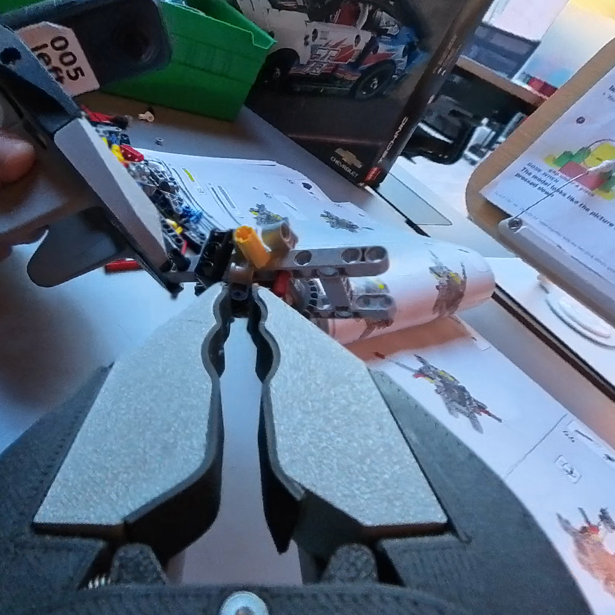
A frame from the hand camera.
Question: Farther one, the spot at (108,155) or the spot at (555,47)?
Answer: the spot at (555,47)

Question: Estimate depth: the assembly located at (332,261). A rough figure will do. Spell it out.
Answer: six inches

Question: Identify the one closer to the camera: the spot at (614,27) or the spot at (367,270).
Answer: the spot at (367,270)

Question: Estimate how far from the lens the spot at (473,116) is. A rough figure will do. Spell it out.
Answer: eighty-nine inches

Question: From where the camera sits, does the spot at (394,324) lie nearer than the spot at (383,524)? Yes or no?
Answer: no

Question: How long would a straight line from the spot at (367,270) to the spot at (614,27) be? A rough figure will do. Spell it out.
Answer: two hundred seventy-three inches

